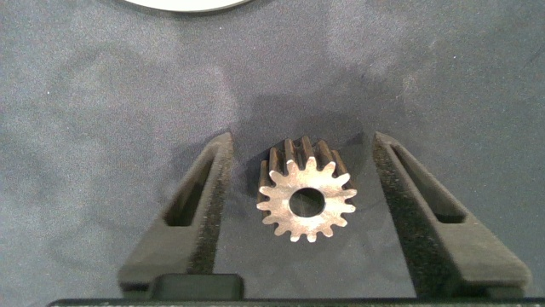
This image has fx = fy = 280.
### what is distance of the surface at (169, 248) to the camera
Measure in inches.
Roughly 2.8 inches from the viewpoint.

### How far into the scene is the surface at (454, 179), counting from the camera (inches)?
Depth: 5.6 inches.

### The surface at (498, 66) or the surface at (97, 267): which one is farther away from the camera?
The surface at (97, 267) is farther.

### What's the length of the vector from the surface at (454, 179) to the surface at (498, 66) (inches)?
I get 2.2 inches.

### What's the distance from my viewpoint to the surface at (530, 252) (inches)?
Roughly 6.4 inches.

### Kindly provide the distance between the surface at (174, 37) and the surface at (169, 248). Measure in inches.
That's roughly 3.4 inches.

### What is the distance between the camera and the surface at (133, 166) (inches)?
About 5.4 inches.

